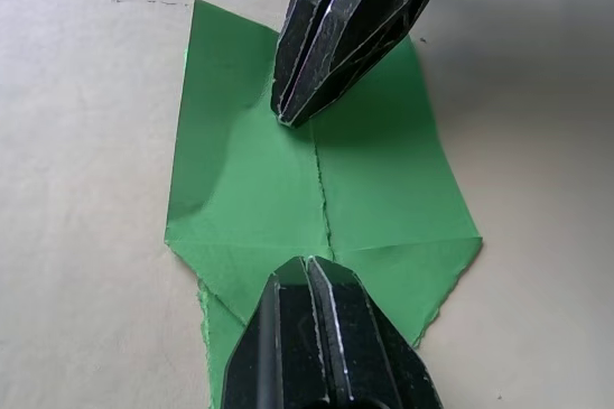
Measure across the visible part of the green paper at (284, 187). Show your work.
Physical span ≈ 7.7 cm
Edge pixels: (168, 219), (441, 146)
Span in the image = √((441 - 168)² + (219 - 146)²) = 283 px
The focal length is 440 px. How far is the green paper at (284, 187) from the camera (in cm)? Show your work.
Distance from the camera = focal length × physical span / span in the image = 440 × 7.7 / 283 = 12.0 cm
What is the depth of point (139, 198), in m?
0.109
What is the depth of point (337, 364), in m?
0.062
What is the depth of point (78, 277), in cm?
10.0
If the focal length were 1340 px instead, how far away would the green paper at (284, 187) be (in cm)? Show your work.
Distance from the camera = focal length × physical span / span in the image = 1340 × 7.7 / 283 = 36.5 cm
